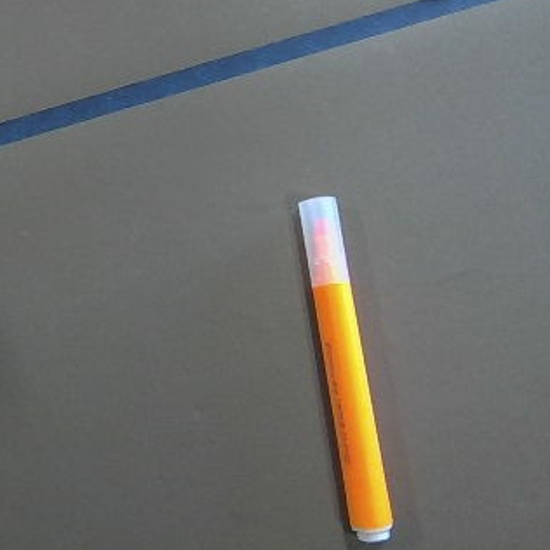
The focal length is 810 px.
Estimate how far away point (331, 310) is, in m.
0.33
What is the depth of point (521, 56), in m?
0.35
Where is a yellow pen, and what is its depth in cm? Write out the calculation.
Pixel: (342, 347)
Edges: (317, 197), (374, 542)
Span in pixels = sqrt((374 - 317)**2 + (542 - 197)**2) = 350 px
Real span ~ 13.6 cm
Depth = focal length * real span / span in pixels = 810 * 13.6 / 350 = 31.5 cm
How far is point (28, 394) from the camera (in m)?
0.33
